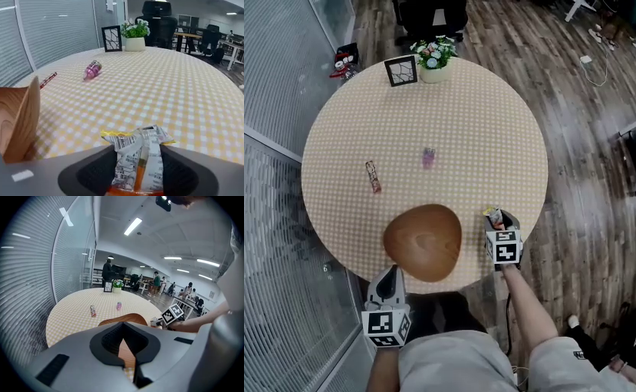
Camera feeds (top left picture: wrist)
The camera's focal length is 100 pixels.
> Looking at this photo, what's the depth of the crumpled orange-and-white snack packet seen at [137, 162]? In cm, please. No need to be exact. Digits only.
9
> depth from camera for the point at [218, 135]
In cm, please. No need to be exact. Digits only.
11
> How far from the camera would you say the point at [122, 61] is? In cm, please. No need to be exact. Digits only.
43
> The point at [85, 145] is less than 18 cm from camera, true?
Yes.
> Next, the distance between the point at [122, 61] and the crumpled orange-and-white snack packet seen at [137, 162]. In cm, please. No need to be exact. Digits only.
41
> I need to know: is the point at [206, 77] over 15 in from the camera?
No.
